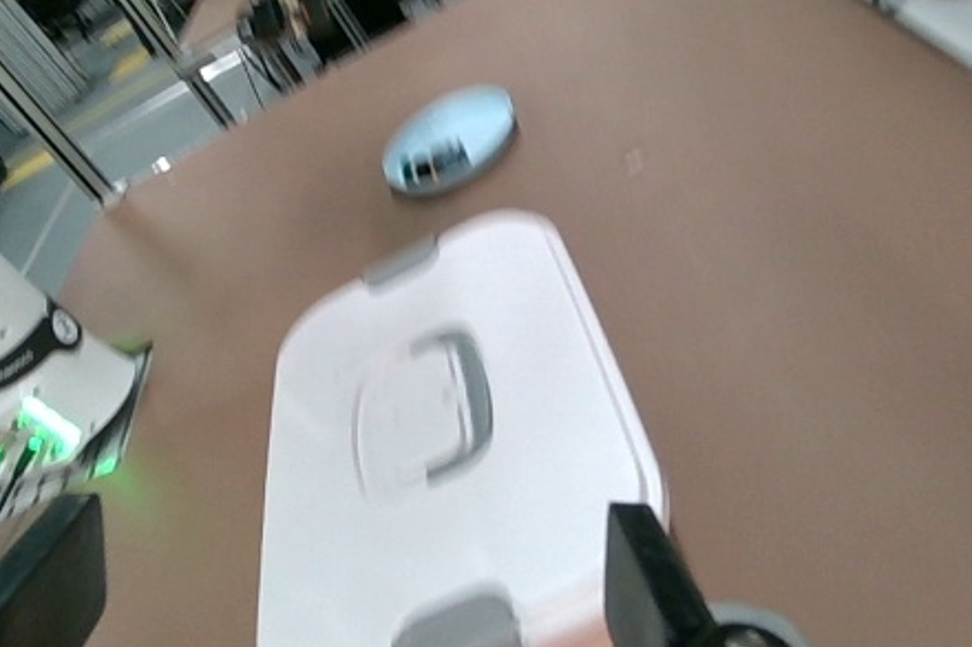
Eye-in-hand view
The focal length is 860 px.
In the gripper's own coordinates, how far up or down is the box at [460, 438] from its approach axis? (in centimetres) 11.3 centimetres down
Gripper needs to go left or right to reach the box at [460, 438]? right
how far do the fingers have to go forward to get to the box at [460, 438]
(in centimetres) 32.4 centimetres
